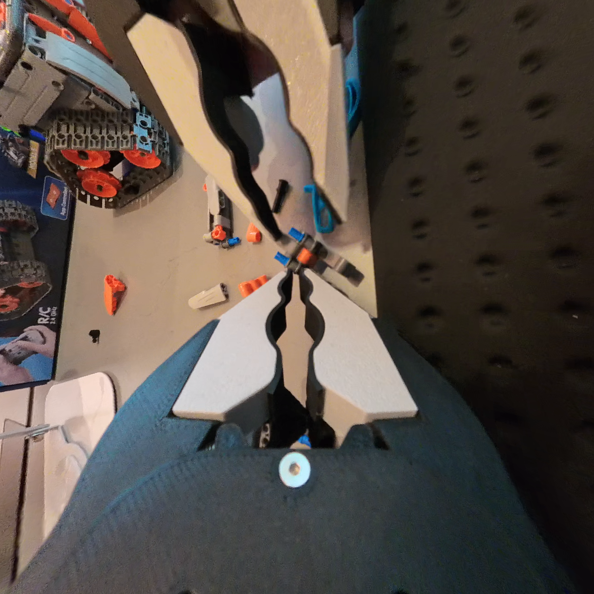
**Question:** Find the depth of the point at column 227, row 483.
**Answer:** 4.7 cm

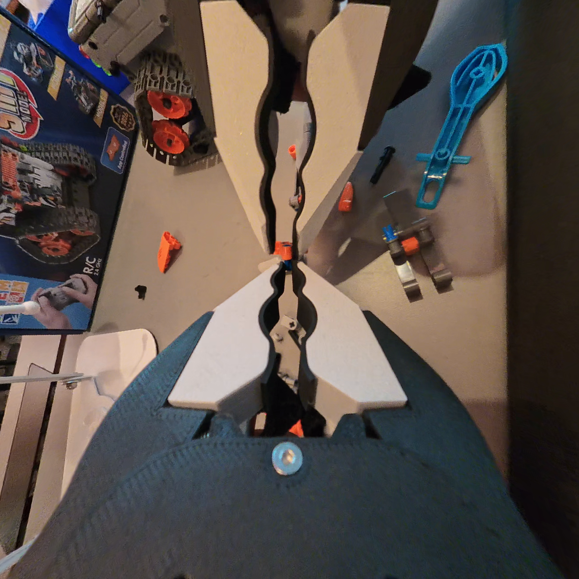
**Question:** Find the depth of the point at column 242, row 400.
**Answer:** 6.7 cm

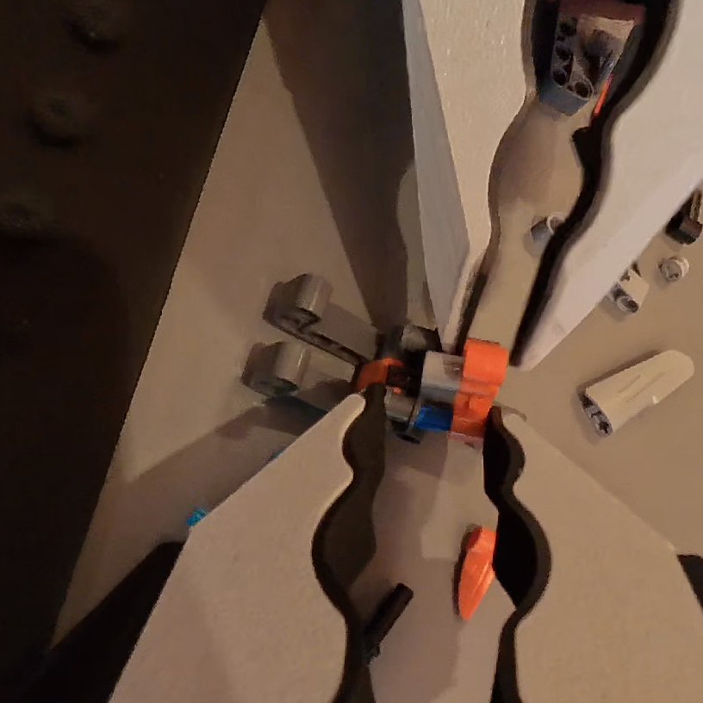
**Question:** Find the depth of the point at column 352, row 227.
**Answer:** 18.3 cm

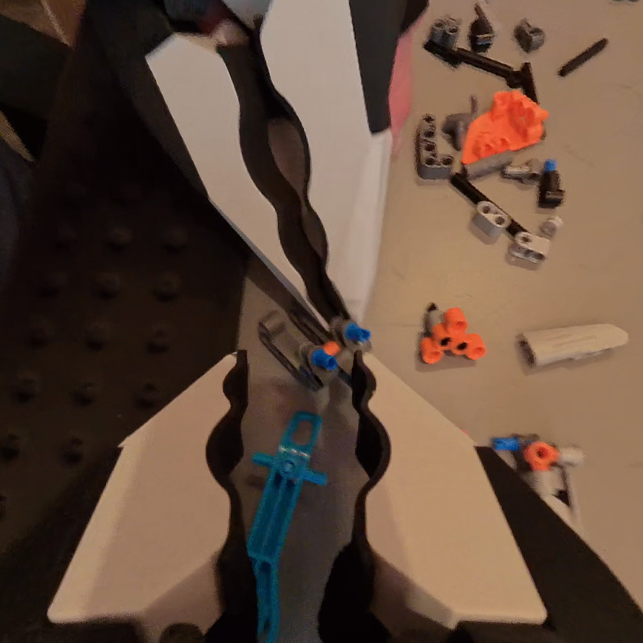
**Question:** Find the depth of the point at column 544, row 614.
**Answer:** 5.8 cm

